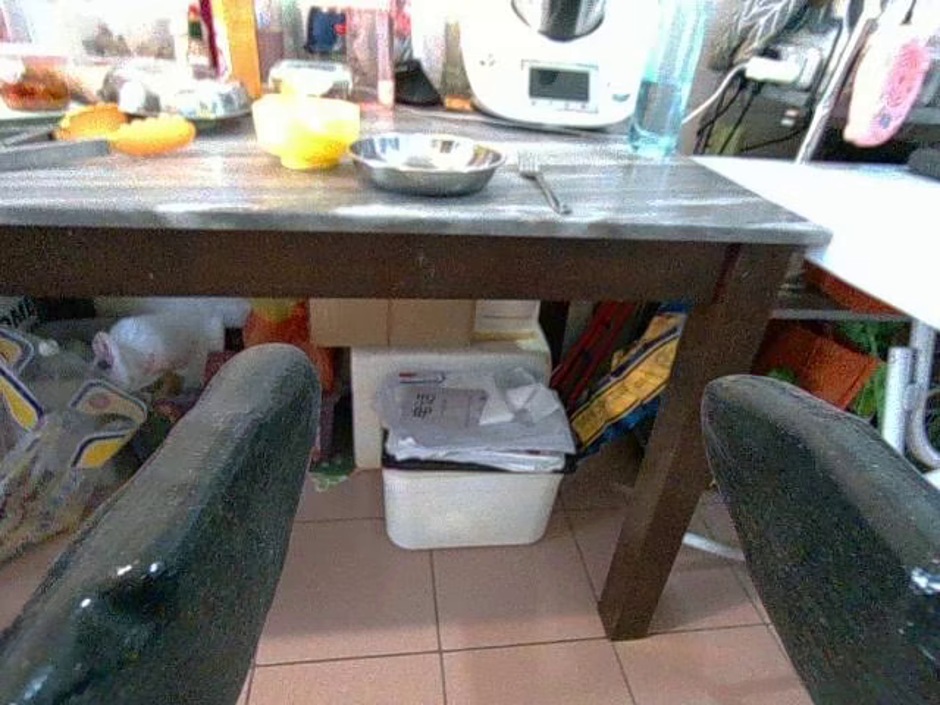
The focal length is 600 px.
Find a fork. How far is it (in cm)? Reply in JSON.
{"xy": [530, 169], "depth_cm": 65.7}
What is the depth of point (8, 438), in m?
0.943
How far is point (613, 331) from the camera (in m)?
1.244
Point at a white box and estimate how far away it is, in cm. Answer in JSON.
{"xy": [435, 510], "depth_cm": 103.2}
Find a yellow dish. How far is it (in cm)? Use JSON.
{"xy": [304, 131], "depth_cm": 56.3}
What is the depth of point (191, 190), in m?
0.518
